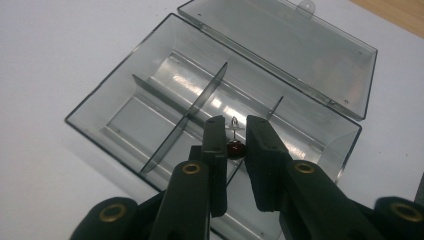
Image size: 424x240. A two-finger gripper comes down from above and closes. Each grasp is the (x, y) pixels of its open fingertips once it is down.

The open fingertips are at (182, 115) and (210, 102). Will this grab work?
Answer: No

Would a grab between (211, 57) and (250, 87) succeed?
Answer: No

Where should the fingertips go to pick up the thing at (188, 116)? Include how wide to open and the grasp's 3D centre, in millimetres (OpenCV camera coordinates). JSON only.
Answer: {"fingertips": [[192, 71], [234, 99]], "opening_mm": 47, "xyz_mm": [2, -32, 202]}

